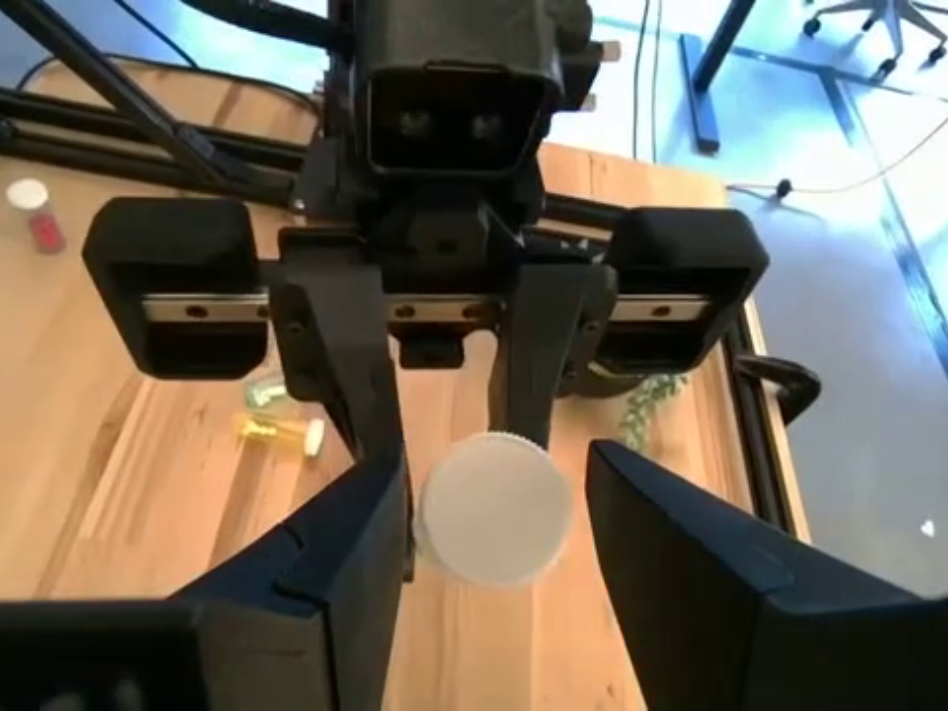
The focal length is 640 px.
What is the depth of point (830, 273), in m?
2.07
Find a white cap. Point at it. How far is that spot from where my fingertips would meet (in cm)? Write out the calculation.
Where the fingertips would meet: at (509, 465), depth ~ 10.9 cm
White cap: at (498, 500), depth ~ 11.0 cm
Ahead = object depth - fingertip depth = 11.0 - 10.9 = 0.1 cm
Right of the fingertips ~ -0.2 cm
Down from the fingertips ~ 0.6 cm
Total distance = sqrt(ahead**2 + right**2 + down**2) = sqrt(0.1**2 + (-0.2)**2 + 0.6**2) = 0.6 cm
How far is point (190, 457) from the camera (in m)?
0.47
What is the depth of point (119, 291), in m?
0.17
